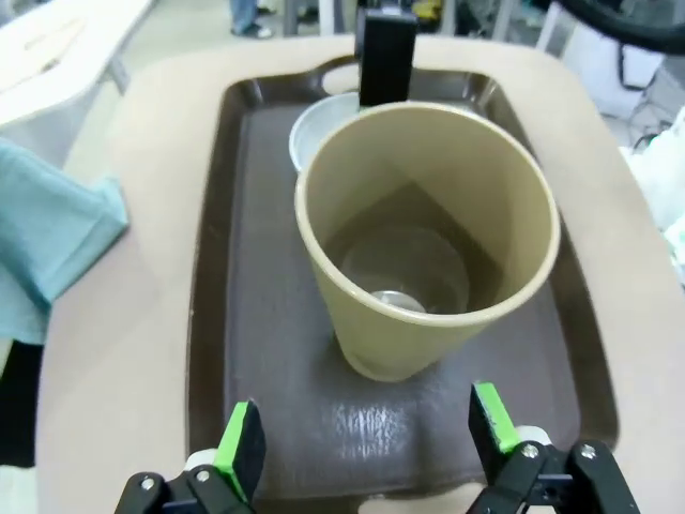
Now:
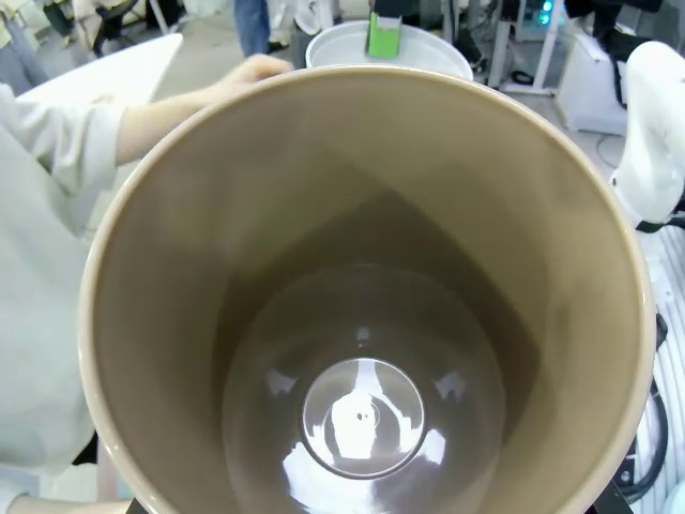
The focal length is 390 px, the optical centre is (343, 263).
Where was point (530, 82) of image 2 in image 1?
hidden
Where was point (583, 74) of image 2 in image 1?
[587, 51]
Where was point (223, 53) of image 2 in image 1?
[206, 15]
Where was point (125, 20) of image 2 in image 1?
out of view
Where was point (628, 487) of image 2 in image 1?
out of view
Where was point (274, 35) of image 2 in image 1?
[262, 0]
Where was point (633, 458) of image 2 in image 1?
out of view
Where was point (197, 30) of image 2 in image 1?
out of view
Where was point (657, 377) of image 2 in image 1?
out of view
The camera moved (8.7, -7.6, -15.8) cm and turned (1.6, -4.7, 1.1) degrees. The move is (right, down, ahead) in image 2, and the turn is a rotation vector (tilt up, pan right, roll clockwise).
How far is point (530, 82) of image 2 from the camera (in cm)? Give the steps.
In image 1: hidden, so can't triangulate
Depth ≈ 198.6 cm
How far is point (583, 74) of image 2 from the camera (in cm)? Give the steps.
In image 1: (587, 51)
Lens distortion: too large to triangulate
Depth ≈ 150.9 cm
